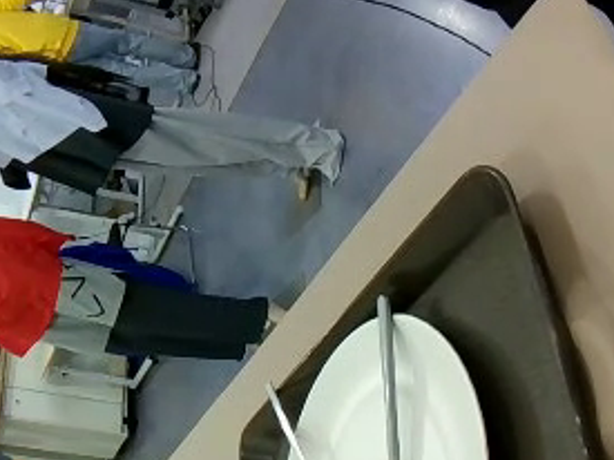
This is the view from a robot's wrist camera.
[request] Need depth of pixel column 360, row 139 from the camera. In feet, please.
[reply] 8.0 ft.
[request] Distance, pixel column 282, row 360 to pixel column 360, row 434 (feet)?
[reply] 0.7 ft.
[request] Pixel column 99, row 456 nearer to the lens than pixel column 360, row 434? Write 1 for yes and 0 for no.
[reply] 0
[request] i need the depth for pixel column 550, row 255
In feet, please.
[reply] 1.5 ft.
